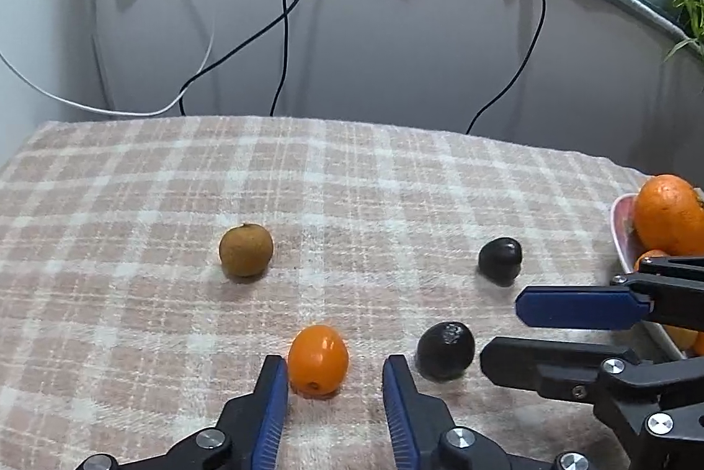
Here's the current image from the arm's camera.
The direction the brown round fruit @ (245,251) must move sideways to be horizontally centred in the image is right.
The displacement taking the brown round fruit @ (245,251) to the small orange kumquat @ (319,359), expressed in the camera's left/right, up/down and forward/back, is 3.5 cm right, 4.2 cm down and 3.0 cm back.
